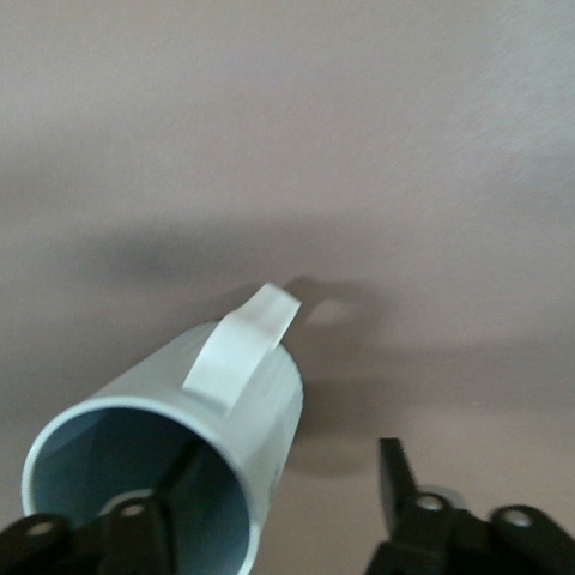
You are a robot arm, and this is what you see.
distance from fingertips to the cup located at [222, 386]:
39 mm
